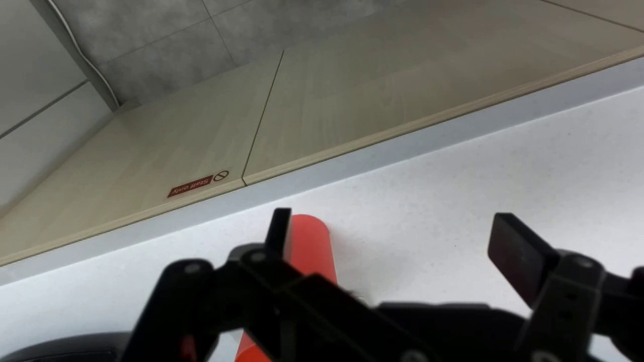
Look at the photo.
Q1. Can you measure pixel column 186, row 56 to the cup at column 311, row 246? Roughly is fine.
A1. 106 cm

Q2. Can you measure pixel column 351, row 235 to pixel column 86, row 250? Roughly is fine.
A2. 31 cm

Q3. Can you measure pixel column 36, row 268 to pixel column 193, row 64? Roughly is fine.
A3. 91 cm

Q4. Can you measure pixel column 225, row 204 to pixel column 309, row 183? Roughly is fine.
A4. 10 cm

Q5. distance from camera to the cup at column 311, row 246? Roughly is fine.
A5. 35 cm

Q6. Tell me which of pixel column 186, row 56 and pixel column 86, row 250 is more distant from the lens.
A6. Pixel column 186, row 56

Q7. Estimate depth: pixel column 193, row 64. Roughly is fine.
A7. 121 cm

